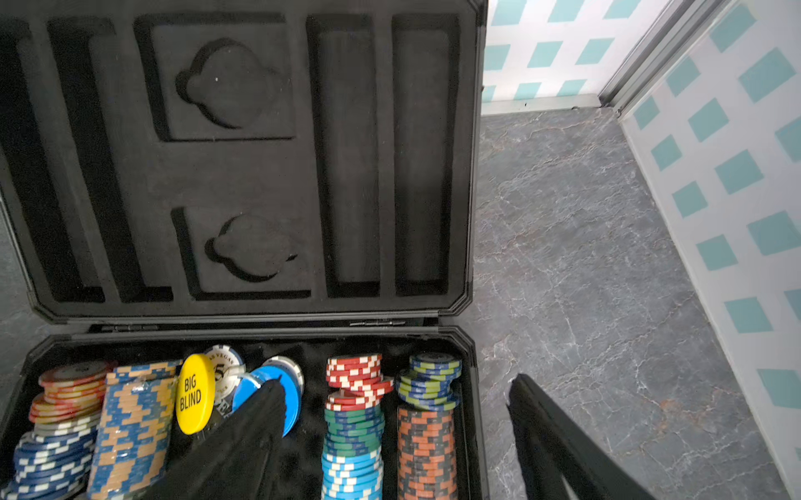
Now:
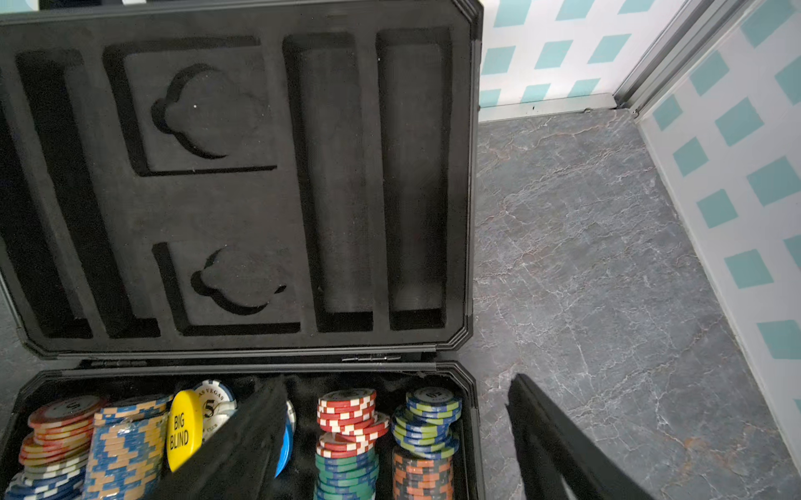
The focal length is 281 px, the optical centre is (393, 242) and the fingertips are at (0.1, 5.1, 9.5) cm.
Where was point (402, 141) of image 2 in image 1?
[410, 119]
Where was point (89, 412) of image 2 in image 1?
[100, 374]
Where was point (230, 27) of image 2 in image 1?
[257, 4]
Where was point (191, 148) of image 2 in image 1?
[211, 118]
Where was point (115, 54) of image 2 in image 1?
[143, 25]
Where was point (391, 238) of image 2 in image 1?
[399, 209]
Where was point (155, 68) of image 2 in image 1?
[181, 40]
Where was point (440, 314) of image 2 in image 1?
[442, 283]
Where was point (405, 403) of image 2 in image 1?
[408, 365]
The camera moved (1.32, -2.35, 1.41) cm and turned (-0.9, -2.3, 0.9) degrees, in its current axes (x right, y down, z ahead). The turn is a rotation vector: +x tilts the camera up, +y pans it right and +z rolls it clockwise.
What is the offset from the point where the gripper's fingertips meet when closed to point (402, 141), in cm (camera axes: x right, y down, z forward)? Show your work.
Same point in image 1: (410, 119)
Lens distortion: small, but non-square pixels can throw off triangulation
Estimated depth ≈ 18.1 cm
Right of the camera ≈ 0.6 cm
Down from the camera ≈ -6.1 cm
From the fingertips = (right, down, depth) − fingertips = (0.6, -6.1, 18.1) − (0.1, 5.1, 9.5) = (0.5, -11.2, 8.6) cm
Between the fingers? no
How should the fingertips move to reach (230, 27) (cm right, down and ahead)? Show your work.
Same point in image 1: (257, 4)
Lens distortion: small
Corrected for the turn = (257, 4) rotated by (0.9, 2.3, -0.9) degrees = (265, 3)
Parallax in x = 265 − 230 = 35 px
Pixels from centre = 265 − 393 = -128 px
Depth = (focal length × move right − pixels from centre × move ahead) / parallax = (281 × 1.32 − (-128) × 1.41) / 35 = (370.92 − (-180.48)) / 35 = 551.4 / 35 = 15.8 cm
Right of the camera ≈ -9.3 cm
Down from the camera ≈ -11.3 cm
From the fingertips = (right, down, depth) − fingertips = (-9.3, -11.3, 15.8) − (0.1, 5.1, 9.5) = (-9.4, -16.4, 6.3) cm
Between the fingers? no
